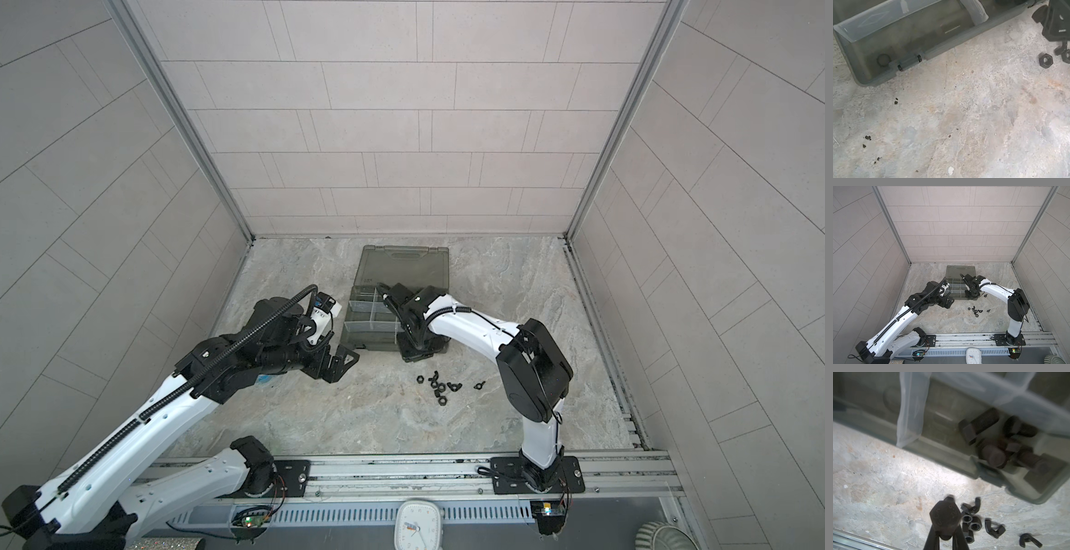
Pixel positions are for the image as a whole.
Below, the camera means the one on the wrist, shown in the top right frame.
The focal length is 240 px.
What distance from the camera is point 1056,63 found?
0.33m

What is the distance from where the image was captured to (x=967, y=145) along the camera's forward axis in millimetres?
318

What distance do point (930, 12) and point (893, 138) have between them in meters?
0.15

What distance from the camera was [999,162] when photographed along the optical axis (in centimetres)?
31.8

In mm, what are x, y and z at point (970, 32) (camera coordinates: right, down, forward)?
(24, -64, 287)

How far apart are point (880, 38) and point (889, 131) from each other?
0.11 metres

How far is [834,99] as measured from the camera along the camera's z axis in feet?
1.03

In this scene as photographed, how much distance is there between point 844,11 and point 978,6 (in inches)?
6.41

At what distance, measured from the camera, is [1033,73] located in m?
0.33

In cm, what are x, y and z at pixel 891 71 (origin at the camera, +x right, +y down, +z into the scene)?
(-6.0, -2.0, 27.9)

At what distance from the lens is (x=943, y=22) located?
0.33 metres

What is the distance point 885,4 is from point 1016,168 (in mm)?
244

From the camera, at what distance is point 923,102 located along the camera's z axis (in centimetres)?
32.0

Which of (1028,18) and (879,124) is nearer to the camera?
(879,124)

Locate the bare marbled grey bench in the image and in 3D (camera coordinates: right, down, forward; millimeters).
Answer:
(932, 122), at (-20, 36, 318)

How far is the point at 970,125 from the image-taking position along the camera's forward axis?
0.32 meters
